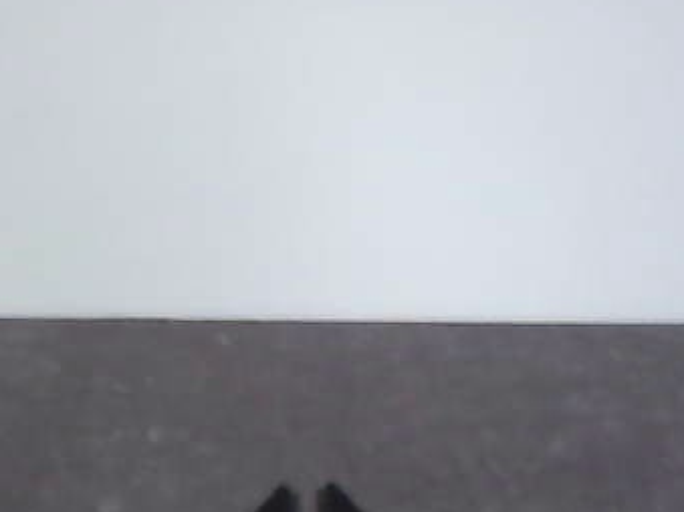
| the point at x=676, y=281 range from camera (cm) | 78 |
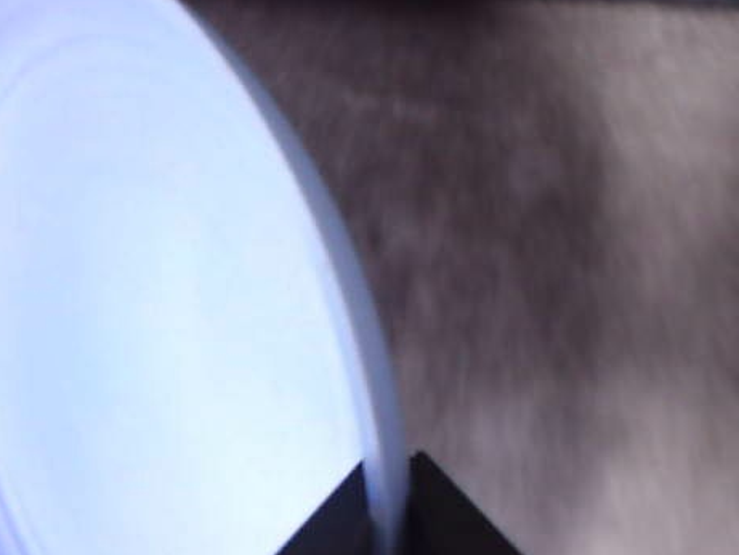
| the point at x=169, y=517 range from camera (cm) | 17 |
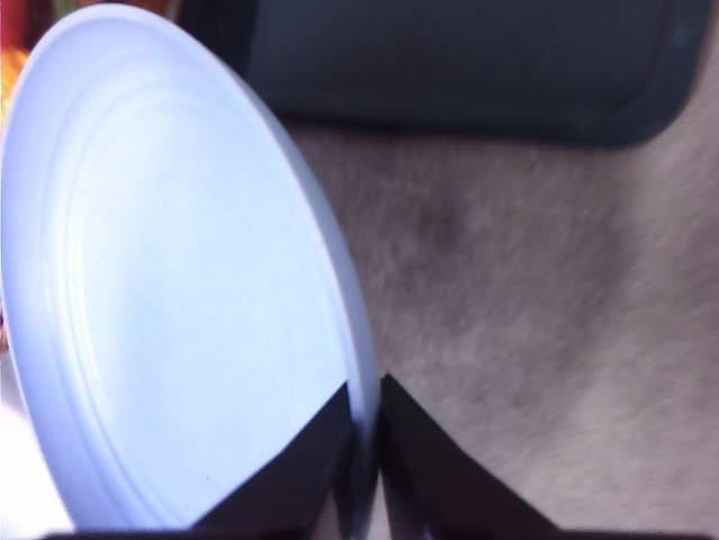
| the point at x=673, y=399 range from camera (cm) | 17 |
